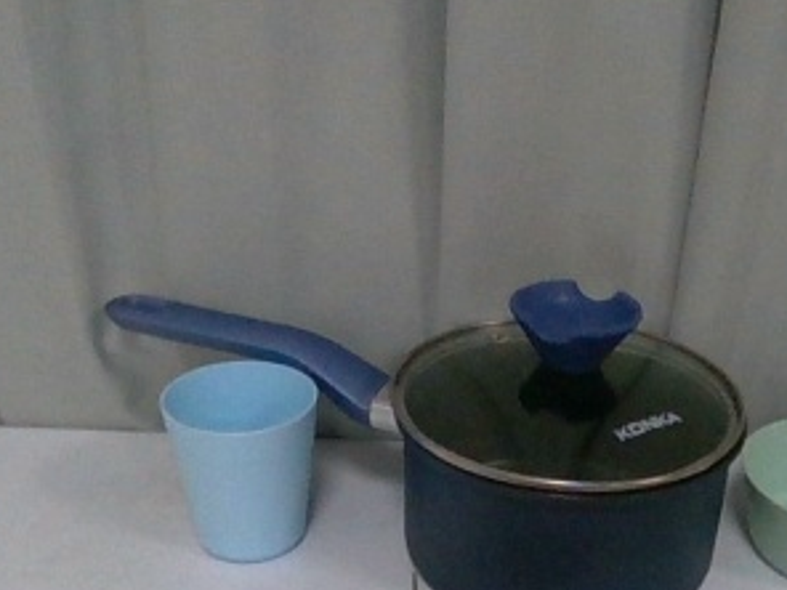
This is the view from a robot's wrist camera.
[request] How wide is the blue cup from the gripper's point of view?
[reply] 67 mm.
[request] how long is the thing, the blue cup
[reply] 102 mm.
